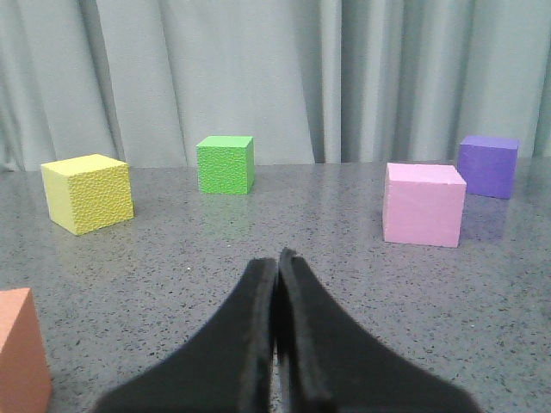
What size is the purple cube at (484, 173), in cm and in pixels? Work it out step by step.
Actual size: about 7.3 cm
Endpoints: (482, 194), (490, 136)
Apparent size = sqrt((490 - 482)^2 + (194 - 136)^2) = 59 px
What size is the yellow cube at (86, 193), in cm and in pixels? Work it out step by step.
Actual size: about 8.1 cm
Endpoints: (47, 201), (129, 186)
Apparent size = sqrt((129 - 47)^2 + (201 - 186)^2) = 83 px
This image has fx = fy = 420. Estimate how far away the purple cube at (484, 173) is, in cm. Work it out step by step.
Distance = focal length * actual size / apparent size = 420 * 7.3 / 59 = 52.0 cm
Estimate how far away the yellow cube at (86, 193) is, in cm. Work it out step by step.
Distance = focal length * actual size / apparent size = 420 * 8.1 / 83 = 41.0 cm
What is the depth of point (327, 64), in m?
0.61
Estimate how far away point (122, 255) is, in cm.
36.5
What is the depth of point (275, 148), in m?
0.65
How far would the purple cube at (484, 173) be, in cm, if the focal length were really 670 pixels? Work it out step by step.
Distance = focal length * actual size / apparent size = 670 * 7.3 / 59 = 82.9 cm
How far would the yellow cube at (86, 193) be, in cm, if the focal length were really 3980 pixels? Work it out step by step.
Distance = focal length * actual size / apparent size = 3980 * 8.1 / 83 = 388.4 cm
